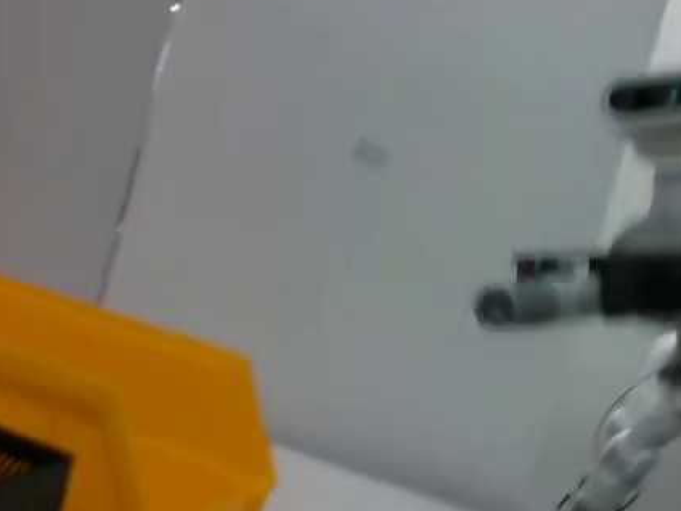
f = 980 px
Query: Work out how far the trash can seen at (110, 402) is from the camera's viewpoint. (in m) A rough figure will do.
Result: 0.40 m.
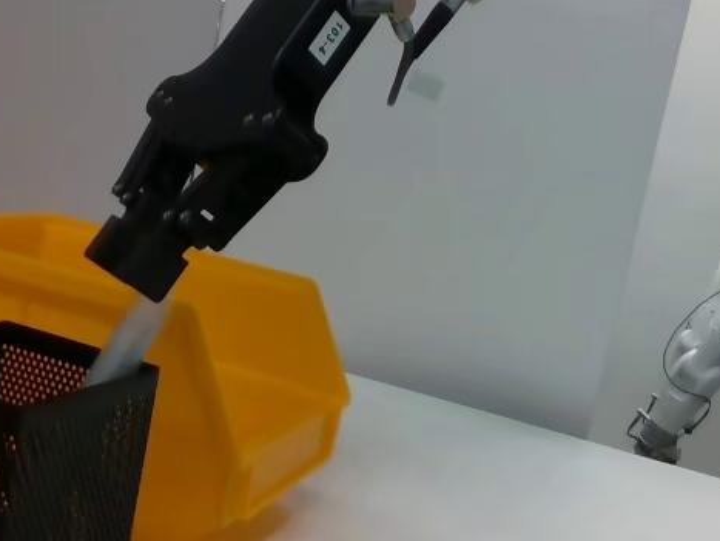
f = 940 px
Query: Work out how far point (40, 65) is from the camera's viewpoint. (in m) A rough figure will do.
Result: 0.87 m.
